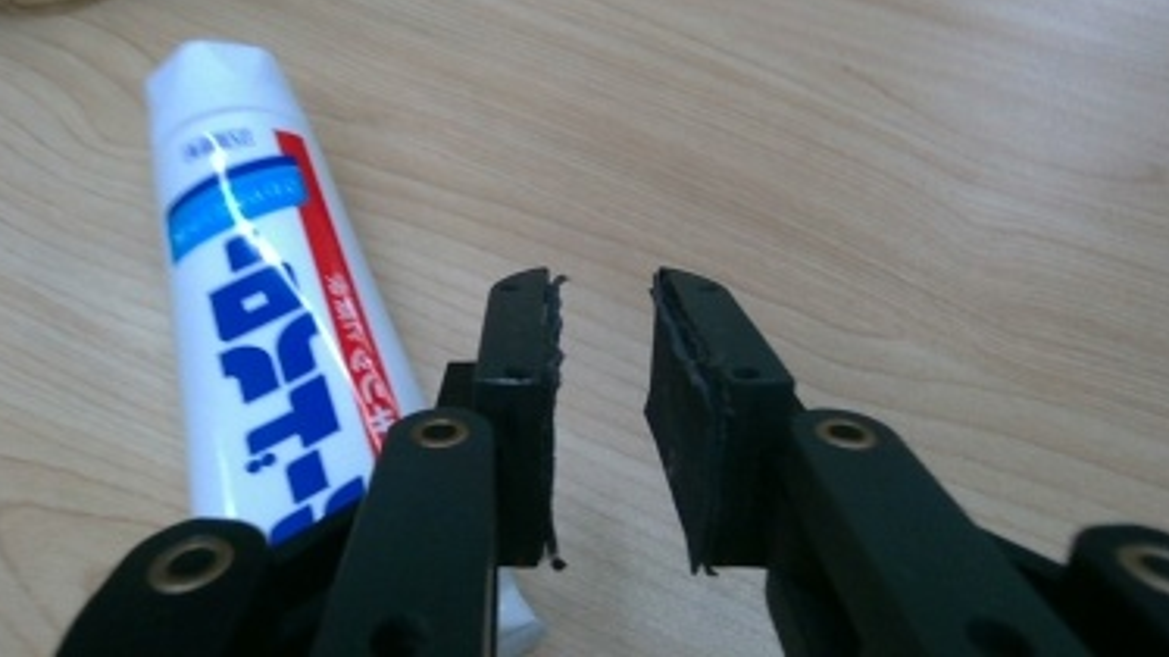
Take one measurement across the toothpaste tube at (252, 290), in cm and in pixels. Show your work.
True size ≈ 4.1 cm
Edge pixels: (172, 299), (371, 277)
Apparent size = √((371 − 172)² + (299 − 277)²) = 200 px
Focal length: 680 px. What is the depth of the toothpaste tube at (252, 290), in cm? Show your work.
Depth = focal length × true size ÷ apparent size = 680 × 4.1 ÷ 200 = 13.9 cm
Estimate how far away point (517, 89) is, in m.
0.216
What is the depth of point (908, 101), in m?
0.219
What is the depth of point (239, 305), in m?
0.138
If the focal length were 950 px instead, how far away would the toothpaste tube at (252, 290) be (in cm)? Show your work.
Depth = focal length × true size ÷ apparent size = 950 × 4.1 ÷ 200 = 19.5 cm
